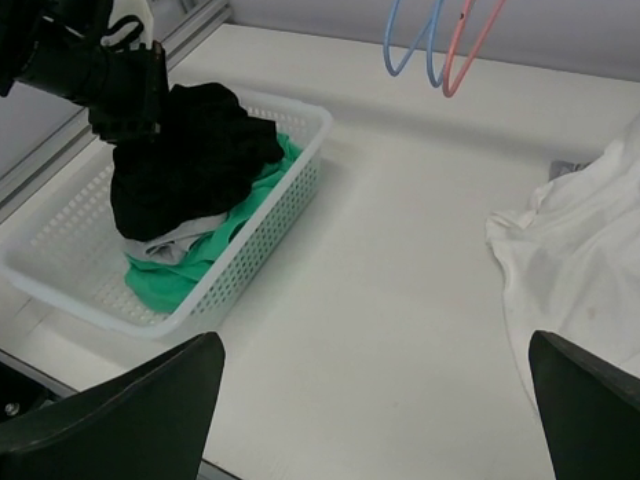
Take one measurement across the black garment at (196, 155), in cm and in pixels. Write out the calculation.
Physical size ≈ 19.1 cm
Edge pixels: (121, 234), (242, 108)
Size in pixels = √((242 − 121)² + (234 − 108)²) = 175 px
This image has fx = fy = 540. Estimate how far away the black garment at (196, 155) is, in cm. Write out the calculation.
Depth = focal length × physical size / size in pixels = 540 × 19.1 / 175 = 58.9 cm
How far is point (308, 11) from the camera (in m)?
0.961
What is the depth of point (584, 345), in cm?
53.3
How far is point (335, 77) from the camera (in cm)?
86.9
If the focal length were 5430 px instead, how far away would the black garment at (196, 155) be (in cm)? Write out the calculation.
Depth = focal length × physical size / size in pixels = 5430 × 19.1 / 175 = 592.6 cm
